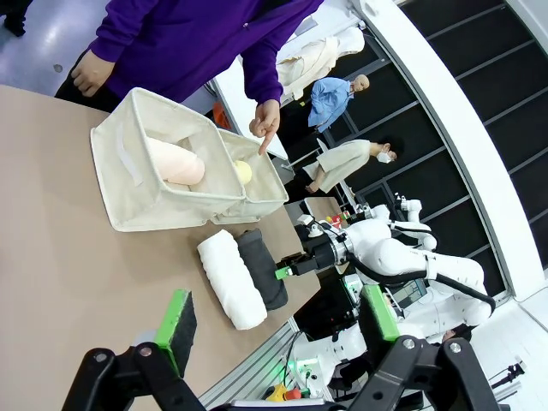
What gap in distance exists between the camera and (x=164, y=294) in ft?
1.701

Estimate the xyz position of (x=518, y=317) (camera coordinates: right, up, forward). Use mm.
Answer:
(3096, -1352, 2877)

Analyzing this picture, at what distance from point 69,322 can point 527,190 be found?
4777mm

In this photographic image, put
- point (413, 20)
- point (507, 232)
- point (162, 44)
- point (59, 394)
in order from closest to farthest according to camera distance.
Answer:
point (59, 394)
point (162, 44)
point (507, 232)
point (413, 20)

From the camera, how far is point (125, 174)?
1.577 ft

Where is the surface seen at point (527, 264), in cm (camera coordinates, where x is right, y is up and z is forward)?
(349.5, -74.0, 319.6)

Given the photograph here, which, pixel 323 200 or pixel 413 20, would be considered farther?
pixel 413 20

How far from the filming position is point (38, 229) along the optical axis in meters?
0.347

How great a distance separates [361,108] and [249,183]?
3834 mm

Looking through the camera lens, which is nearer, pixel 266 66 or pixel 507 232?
pixel 266 66

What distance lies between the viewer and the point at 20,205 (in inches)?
13.06

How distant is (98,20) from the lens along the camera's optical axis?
180.1 cm

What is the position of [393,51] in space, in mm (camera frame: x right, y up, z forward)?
(1776, 2346, 3953)

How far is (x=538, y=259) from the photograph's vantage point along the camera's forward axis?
312.7cm

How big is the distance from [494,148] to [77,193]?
4522 millimetres

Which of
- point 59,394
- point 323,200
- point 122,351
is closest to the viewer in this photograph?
point 59,394

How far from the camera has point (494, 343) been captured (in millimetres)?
2725

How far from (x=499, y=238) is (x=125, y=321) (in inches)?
173.95

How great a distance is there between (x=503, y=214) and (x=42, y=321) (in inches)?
179.77

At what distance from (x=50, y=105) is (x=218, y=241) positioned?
0.433 m

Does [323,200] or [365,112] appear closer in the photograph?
[323,200]

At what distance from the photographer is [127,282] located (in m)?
0.458

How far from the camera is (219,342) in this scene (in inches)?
22.72
